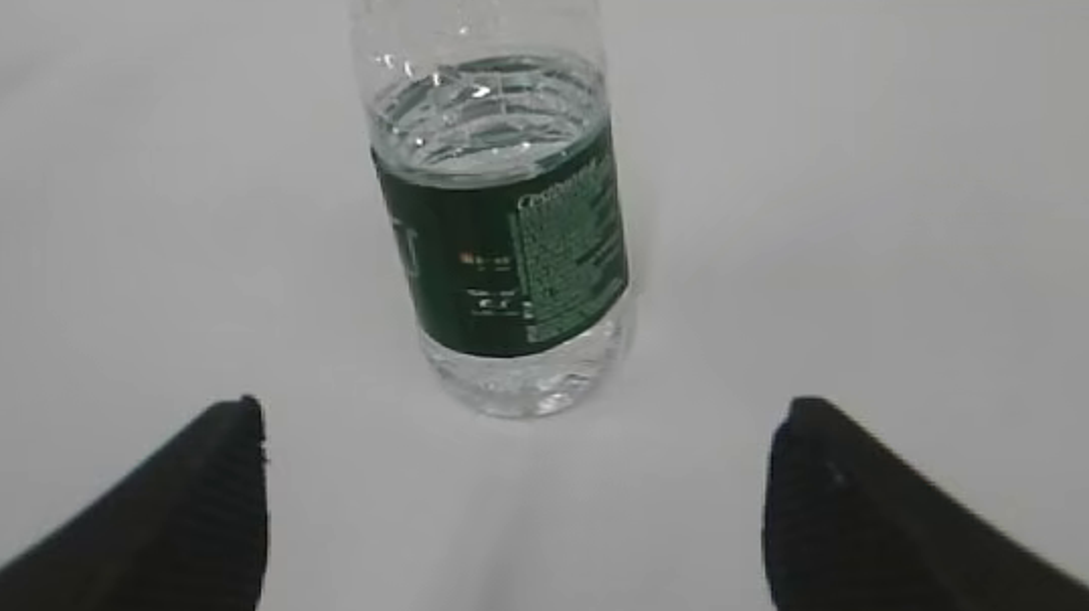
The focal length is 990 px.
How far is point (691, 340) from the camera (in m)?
0.288
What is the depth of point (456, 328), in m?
0.252
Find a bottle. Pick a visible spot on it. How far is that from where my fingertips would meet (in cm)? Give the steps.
Where the fingertips would meet: at (509, 436), depth: about 12.1 cm
Bottle: at (476, 17), depth: about 22.0 cm
Forward = object depth - fingertip depth = 22.0 - 12.1 = 9.9 cm
Right of the fingertips: about -0.8 cm
Down from the fingertips: about -7.2 cm
Straight-line distance = sqrt(forward^2 + right^2 + down^2) = sqrt(9.9^2 + (-0.8)^2 + (-7.2)^2) = 12.3 cm
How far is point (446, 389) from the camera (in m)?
0.277
